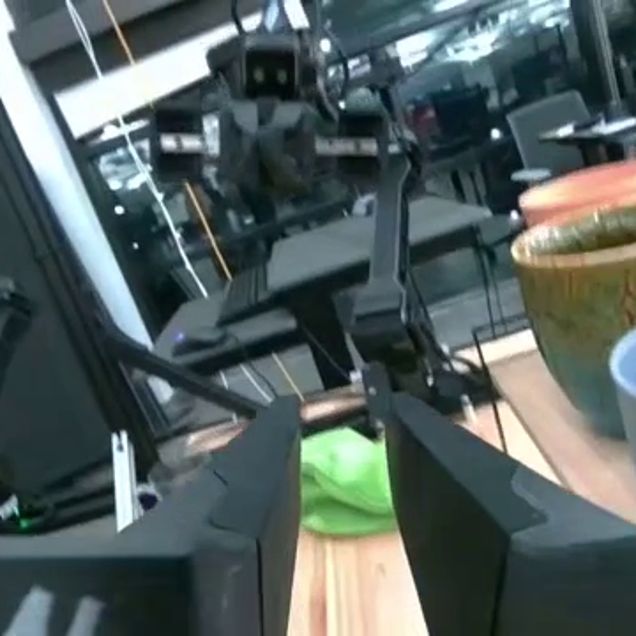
> how far forward must the claw go to be level with the mug near (620, 264)
about 16.0 cm
> Horizontal alignment with the mug near (620, 264) requires moving which way, left or right?
right
